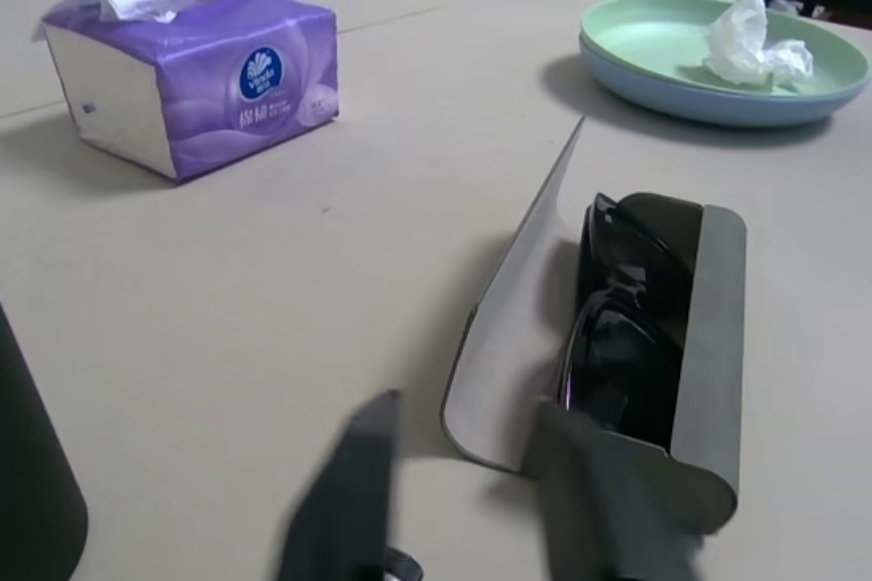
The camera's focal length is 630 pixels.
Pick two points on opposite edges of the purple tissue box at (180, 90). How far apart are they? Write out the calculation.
True span: about 14.5 cm
Endpoints: (66, 96), (336, 82)
Apparent span = sqrt((336 - 66)^2 + (96 - 82)^2) = 270 px
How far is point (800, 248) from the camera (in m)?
0.303
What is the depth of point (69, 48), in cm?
30.8
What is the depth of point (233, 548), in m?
0.173
